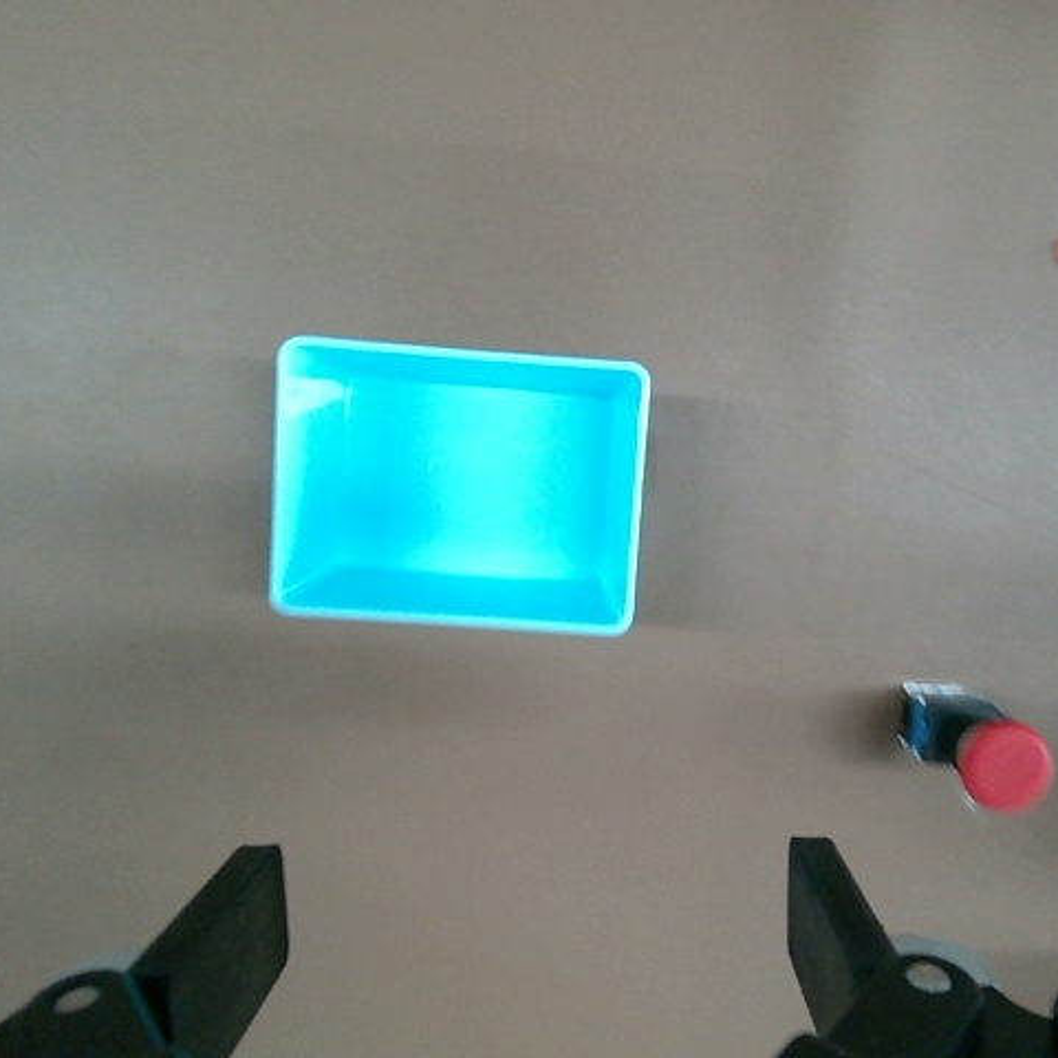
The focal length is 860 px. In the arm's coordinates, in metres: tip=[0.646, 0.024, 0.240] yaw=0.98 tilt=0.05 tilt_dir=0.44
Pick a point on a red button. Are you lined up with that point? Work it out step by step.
Red button: pixel (1006, 765)
Going straight down, the gripper lands at: (554, 609)
Offset right in the picture ≈ 0.188 m
Offset up in the picture ≈ -0.058 m
Picture right, in the arm's axes = (cos(yaw), sin(yaw)) = (cos(0.98), sin(0.98)) = (0.557, 0.830)
Picture up, in the arm's axes = (-sin(yaw), cos(yaw)) = (-0.830, 0.557)
Move = offset right × picture right + offset up × picture up = 0.188 × (0.557, 0.830) + (-0.058) × (-0.830, 0.557) = (0.153, 0.124) m
New position = tip + move = (0.646, 0.024) + (0.153, 0.124) = (0.799, 0.148) m
Distance to move = √(0.153² + 0.124²) = 0.197 m
Lined up (within 0.02 m)? 0.197 ≥ 0.02, so no
